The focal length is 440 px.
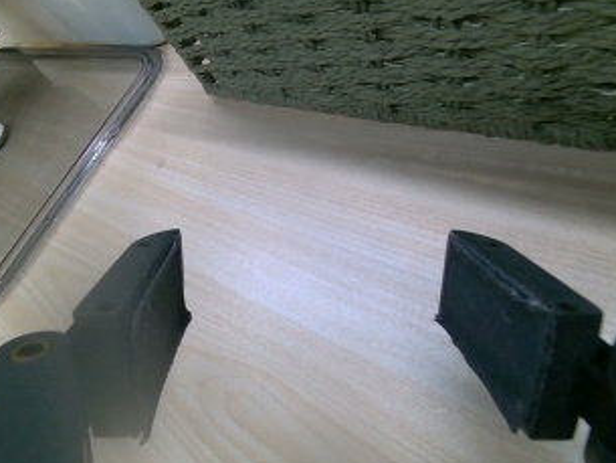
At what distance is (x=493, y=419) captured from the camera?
0.121m

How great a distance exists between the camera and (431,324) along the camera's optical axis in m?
0.139

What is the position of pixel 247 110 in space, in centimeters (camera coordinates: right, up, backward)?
(-3.2, 6.3, -22.6)

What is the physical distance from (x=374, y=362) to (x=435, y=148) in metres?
0.083

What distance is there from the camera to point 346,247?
164 mm

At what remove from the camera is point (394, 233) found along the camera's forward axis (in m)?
0.159

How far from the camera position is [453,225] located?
0.153 m

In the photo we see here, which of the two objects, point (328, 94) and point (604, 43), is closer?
point (604, 43)

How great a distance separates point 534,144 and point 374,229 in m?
0.061

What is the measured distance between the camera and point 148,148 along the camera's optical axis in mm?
244

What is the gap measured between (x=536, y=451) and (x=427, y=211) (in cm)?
7.8

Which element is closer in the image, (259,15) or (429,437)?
(429,437)

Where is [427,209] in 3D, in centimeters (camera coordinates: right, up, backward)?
(4.2, 0.8, -15.9)

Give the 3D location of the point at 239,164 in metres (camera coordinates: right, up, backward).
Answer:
(-0.033, 0.032, -0.208)

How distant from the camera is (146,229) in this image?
0.693 ft

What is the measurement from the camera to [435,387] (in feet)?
0.427

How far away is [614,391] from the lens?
63 mm

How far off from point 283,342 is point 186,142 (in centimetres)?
13.0

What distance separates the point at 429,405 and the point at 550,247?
60mm

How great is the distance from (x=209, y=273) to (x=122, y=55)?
0.714 ft

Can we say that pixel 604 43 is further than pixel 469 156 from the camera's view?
No

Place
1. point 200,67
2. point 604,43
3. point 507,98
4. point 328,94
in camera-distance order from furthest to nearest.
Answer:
1. point 200,67
2. point 328,94
3. point 507,98
4. point 604,43

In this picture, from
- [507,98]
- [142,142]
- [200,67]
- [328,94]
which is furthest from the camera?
[142,142]
